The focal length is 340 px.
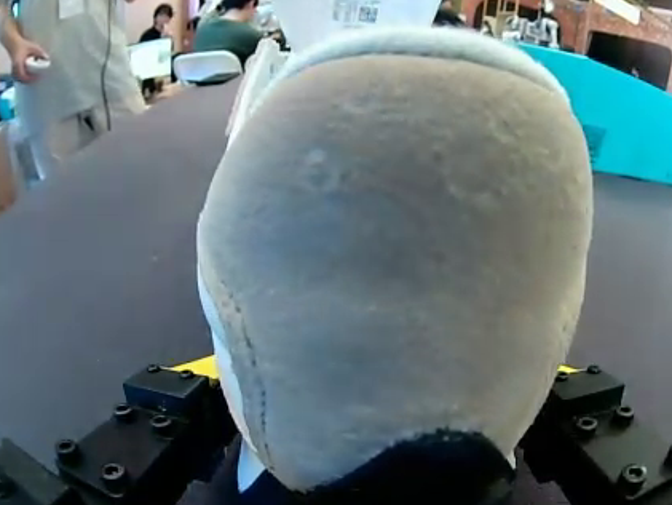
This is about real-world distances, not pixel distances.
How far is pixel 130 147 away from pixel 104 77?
1.686 ft

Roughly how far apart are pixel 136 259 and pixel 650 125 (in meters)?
0.579

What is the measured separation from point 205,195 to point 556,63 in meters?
0.424

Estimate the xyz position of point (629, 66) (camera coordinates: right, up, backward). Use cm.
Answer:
(482.0, 306.8, -331.5)

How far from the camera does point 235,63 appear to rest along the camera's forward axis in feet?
4.541

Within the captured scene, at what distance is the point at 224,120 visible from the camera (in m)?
0.427

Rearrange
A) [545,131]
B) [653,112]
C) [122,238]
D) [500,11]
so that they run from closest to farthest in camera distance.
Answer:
[545,131] < [122,238] < [653,112] < [500,11]

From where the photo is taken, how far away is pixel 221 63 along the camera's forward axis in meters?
1.393

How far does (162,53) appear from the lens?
1.911 m

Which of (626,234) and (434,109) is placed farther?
(626,234)

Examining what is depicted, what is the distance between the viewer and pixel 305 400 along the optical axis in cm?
5.3

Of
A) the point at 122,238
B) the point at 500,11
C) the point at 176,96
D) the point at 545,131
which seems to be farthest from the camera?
the point at 500,11

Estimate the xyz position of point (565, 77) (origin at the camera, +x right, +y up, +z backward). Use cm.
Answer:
(27.0, 20.8, -29.1)

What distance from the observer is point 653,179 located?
12.90 inches

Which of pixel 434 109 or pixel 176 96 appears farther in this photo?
pixel 176 96

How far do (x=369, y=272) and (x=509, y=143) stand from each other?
0.098 feet

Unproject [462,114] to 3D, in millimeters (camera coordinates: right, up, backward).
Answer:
(19, 21, -45)

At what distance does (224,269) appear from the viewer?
56 mm

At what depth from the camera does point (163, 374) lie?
0.254 ft

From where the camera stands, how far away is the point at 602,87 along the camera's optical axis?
261 mm

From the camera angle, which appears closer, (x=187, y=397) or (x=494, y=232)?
(x=494, y=232)

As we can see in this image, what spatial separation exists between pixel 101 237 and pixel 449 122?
0.252 metres

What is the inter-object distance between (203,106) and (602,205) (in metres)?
0.591
